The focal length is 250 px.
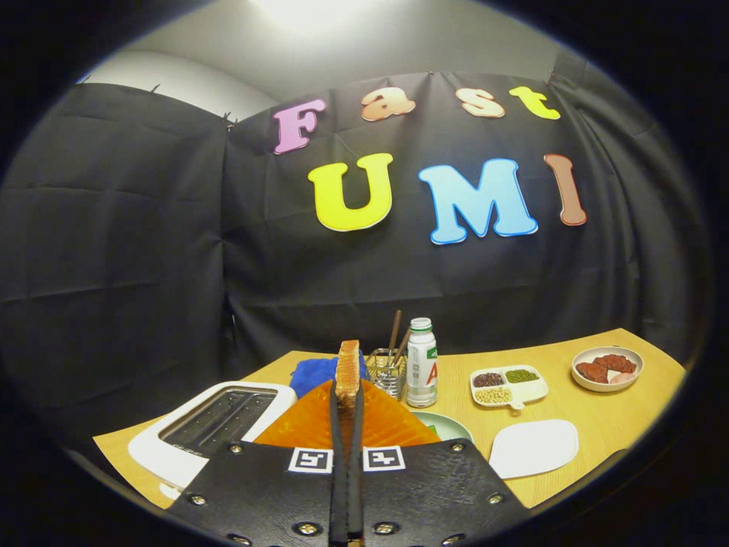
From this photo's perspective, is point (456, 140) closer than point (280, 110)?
Yes

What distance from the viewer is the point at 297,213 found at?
2.947 ft

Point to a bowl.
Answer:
(607, 368)

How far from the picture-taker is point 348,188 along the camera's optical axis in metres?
0.845

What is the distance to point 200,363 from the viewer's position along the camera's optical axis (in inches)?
31.32

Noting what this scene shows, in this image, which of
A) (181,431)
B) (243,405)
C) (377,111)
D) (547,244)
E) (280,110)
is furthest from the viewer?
(280,110)

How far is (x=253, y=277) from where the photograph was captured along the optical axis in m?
0.966

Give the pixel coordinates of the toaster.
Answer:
(213, 434)

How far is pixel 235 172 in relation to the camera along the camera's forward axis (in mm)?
983

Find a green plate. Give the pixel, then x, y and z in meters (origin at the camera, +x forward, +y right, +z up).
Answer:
(449,428), at (0.304, 0.139, -0.277)

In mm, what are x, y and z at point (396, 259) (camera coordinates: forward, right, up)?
(805, 103, 53)

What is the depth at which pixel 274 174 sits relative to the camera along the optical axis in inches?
36.61

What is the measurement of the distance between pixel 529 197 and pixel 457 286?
0.430m

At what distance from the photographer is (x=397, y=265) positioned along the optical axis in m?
0.804

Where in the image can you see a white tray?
(534, 448)

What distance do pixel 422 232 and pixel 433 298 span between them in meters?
0.245

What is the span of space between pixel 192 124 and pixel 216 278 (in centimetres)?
88.3

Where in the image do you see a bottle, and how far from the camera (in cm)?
(421, 372), 41.1 cm

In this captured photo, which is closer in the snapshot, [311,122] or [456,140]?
[456,140]

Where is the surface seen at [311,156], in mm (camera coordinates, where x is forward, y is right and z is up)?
(886, -205, 542)

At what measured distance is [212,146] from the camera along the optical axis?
89.3cm

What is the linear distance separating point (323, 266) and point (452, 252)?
1.452 feet

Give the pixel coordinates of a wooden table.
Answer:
(585,425)
